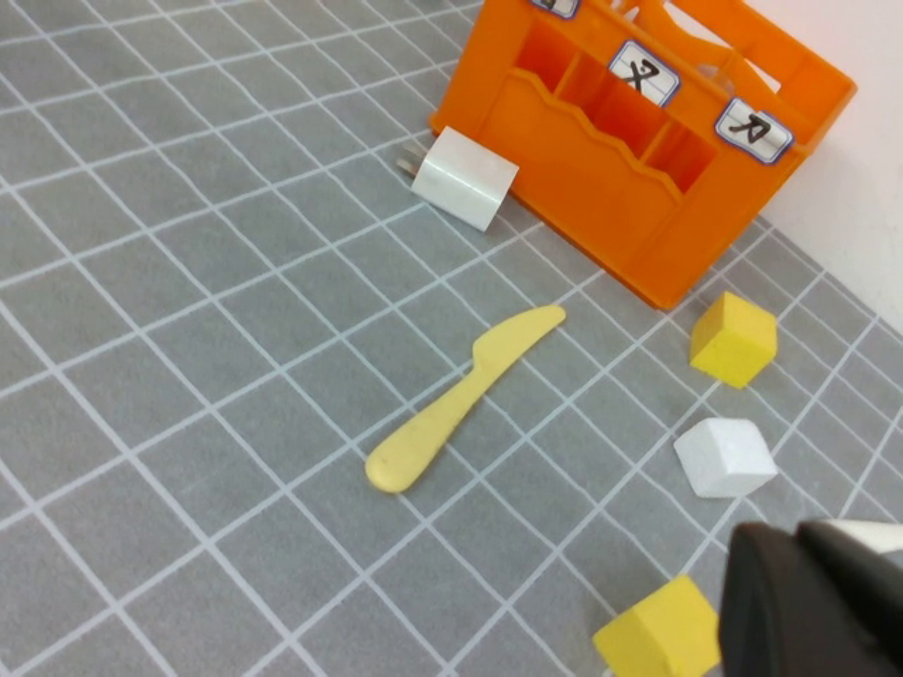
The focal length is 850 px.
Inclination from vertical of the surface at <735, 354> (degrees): 4
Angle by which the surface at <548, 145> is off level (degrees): 89
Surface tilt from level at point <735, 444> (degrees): 5
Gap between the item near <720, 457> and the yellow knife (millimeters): 85
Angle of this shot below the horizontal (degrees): 44
